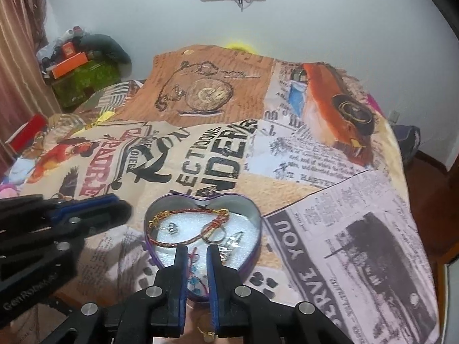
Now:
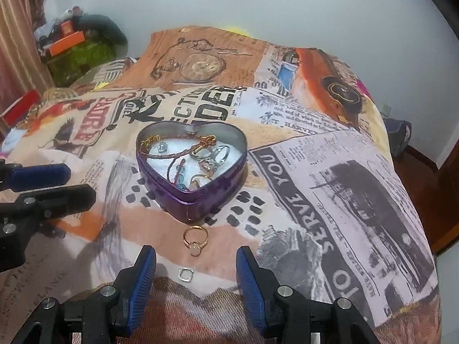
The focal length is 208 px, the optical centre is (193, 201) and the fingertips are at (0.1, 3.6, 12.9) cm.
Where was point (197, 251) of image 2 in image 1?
[211, 338]
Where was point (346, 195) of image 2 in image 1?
[360, 260]
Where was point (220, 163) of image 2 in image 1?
[234, 250]
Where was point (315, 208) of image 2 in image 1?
[328, 284]
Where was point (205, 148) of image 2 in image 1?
[218, 229]
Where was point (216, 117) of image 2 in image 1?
[227, 174]
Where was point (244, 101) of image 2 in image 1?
[257, 150]
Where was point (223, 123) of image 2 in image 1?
[235, 192]
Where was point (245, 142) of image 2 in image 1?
[260, 213]
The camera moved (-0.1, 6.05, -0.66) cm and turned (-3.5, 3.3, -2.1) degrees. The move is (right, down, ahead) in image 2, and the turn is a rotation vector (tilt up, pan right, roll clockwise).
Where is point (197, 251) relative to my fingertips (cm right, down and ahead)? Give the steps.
Same point in image 1: (211, 338)
Lens distortion: too large to triangulate
Depth by eye ≈ 14.5 cm
Right of the camera = (x - centre x) · depth / focal length = (197 - 193) · 14.5 / 208 = 0.3 cm
Down from the camera = (y - centre y) · depth / focal length = (251 - 201) · 14.5 / 208 = 3.5 cm
Offset = (right, down, depth) - fingertips = (0.3, 3.5, 14.5) - (0.1, 3.6, 12.9) = (0.2, -0.1, 1.6) cm
Between the fingers? no
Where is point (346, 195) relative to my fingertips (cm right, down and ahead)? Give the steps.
Same point in image 1: (360, 260)
Lens distortion: too large to triangulate
Depth by eye ≈ 16.5 cm
Right of the camera ≈ 15.2 cm
Down from the camera ≈ -0.6 cm
Offset = (right, down, depth) - fingertips = (15.2, -0.6, 16.5) - (0.1, 3.6, 12.9) = (15.1, -4.2, 3.6) cm
Between the fingers? no
